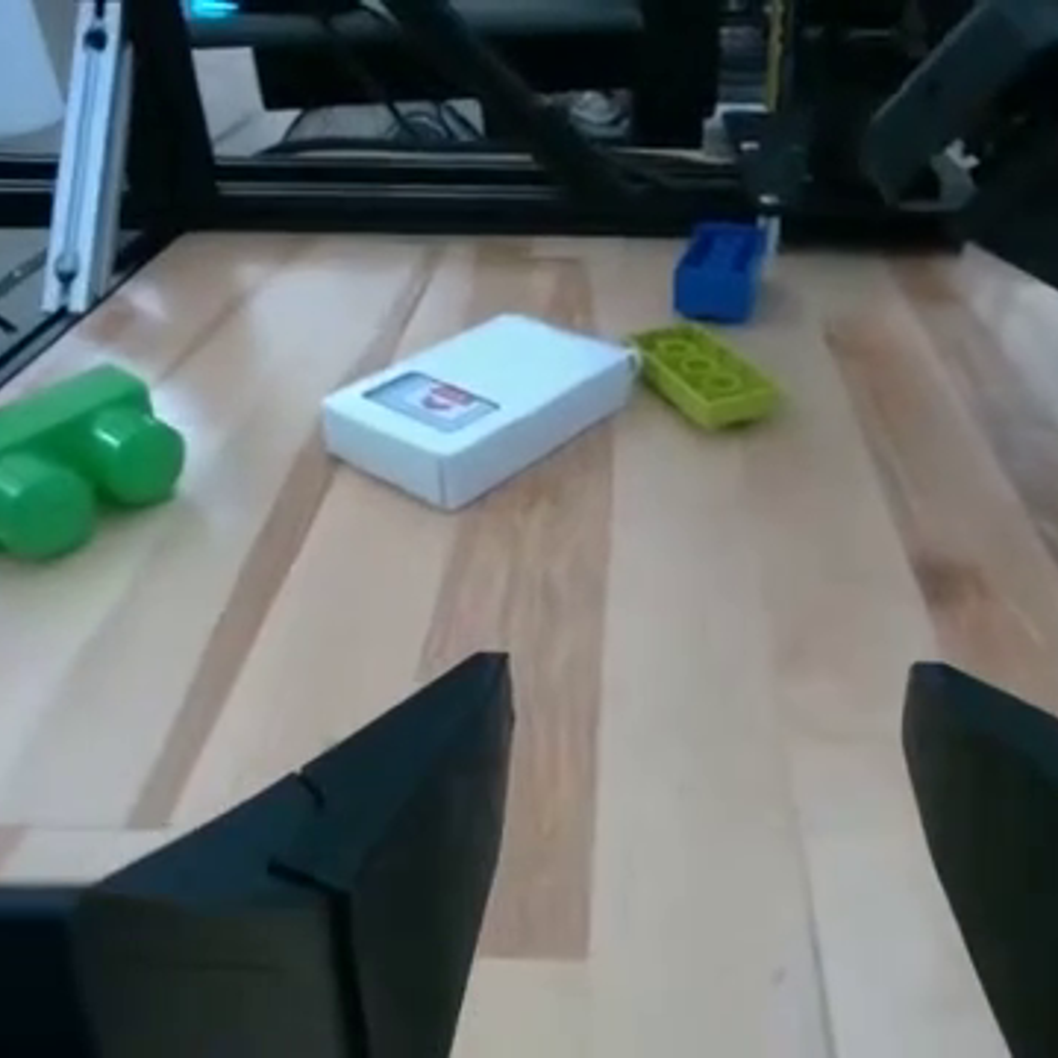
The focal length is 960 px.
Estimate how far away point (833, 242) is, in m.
0.505
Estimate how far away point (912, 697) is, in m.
0.105
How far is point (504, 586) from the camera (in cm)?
26.8
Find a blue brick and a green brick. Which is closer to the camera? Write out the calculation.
Blue brick: at (721, 263), depth ≈ 41.8 cm
Green brick: at (69, 454), depth ≈ 28.0 cm
Depths: 28.0 < 41.8
Closer: green brick
